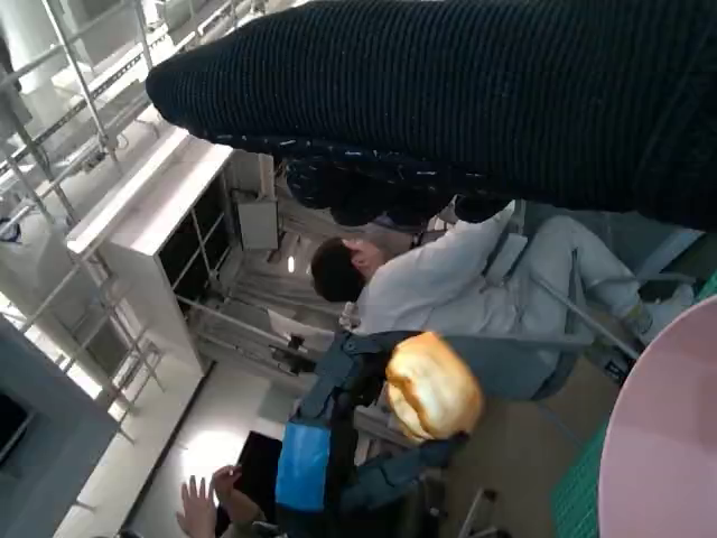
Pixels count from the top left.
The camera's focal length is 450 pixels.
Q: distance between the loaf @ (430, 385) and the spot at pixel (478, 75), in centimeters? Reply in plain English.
The distance of the loaf @ (430, 385) from the spot at pixel (478, 75) is about 21.6 cm.
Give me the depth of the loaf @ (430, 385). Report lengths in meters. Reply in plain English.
The estimated depth of the loaf @ (430, 385) from the camera is 0.267 m.
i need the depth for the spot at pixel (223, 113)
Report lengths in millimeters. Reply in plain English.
Seen from the camera, the spot at pixel (223, 113) lies at a depth of 90 mm.
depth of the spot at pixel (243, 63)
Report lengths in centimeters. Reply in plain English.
The camera sees the spot at pixel (243, 63) at a depth of 8.6 cm.
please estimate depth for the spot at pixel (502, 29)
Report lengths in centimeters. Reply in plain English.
In this image, the depth of the spot at pixel (502, 29) is roughly 7.6 cm.
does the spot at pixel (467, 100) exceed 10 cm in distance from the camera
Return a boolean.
False
